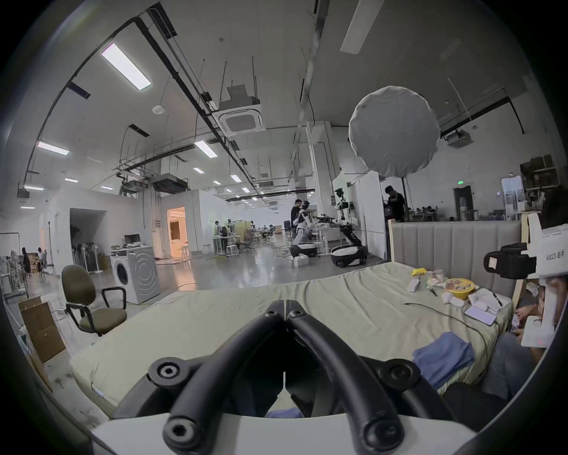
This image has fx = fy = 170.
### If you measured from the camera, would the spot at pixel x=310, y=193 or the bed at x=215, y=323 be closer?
The bed at x=215, y=323.

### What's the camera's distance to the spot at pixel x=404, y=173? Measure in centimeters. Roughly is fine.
127 centimeters.

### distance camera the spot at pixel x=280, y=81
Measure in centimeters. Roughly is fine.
383 centimeters.

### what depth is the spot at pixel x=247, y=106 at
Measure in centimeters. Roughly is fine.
270 centimeters.

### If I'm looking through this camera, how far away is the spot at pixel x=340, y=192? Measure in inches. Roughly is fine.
126 inches.

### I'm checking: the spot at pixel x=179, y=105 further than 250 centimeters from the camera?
Yes.

